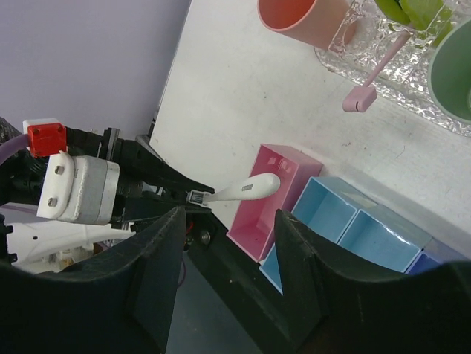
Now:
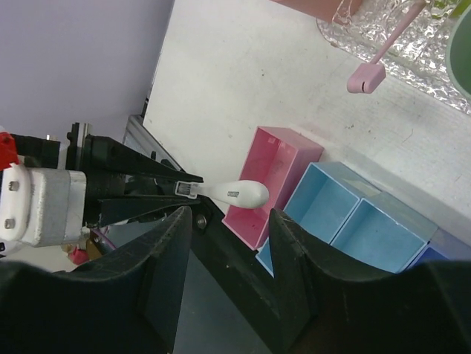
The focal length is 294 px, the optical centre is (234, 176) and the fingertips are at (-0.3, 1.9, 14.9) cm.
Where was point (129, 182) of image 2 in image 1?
[145, 191]
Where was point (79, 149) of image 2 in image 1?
[110, 150]
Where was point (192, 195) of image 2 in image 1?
[204, 204]
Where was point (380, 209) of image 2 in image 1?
[377, 219]
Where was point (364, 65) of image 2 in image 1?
[357, 87]
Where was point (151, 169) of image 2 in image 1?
[170, 175]
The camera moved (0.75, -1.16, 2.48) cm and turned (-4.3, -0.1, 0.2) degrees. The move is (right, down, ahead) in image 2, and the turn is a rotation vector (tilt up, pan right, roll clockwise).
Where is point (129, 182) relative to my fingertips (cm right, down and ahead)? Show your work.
In image 1: (145, 191)
Lens distortion: small
Corrected for the turn = (145, 191) rotated by (4.3, 0.1, -0.2) degrees = (146, 169)
Parallax in x = 146 - 129 = 17 px
Pixels from centre = 146 - 234 = -88 px
Depth = (focal length * move right - pixels from centre * move ahead) / parallax = (294 * 0.75 - (-88) * 2.48) / 17 = (220.5 - (-218.24)) / 17 = 438.74 / 17 = 25.8 cm
Right of the camera = (x - centre x) * depth / focal length = (129 - 234) * 25.8 / 294 = -9.2 cm
Down from the camera = (y - centre y) * depth / focal length = (182 - 176) * 25.8 / 294 = 0.5 cm
Offset = (right, down, depth) - fingertips = (-9.2, 0.5, 25.8) - (-0.3, 1.9, 14.9) = (-8.9, -1.4, 10.9) cm
Between the fingers? no
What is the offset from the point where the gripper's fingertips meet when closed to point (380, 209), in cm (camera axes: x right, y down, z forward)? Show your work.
In image 1: (377, 219)
Lens distortion: small
Corrected for the turn = (377, 219) rotated by (4.3, 0.1, -0.2) degrees = (377, 196)
Parallax in y = 196 - 209 = -13 px
Pixels from centre = 196 - 176 = 20 px
Depth = (focal length * move down - pixels from centre * move ahead) / parallax = (294 * (-1.16) - 20 * 2.48) / (-13) = (-341.04 - 49.6) / (-13) = -390.64 / (-13) = 30.0 cm
Right of the camera ≈ 15.0 cm
Down from the camera ≈ 3.4 cm
Offset = (right, down, depth) - fingertips = (15.0, 3.4, 30.0) - (-0.3, 1.9, 14.9) = (15.3, 1.5, 15.1) cm
Between the fingers? no
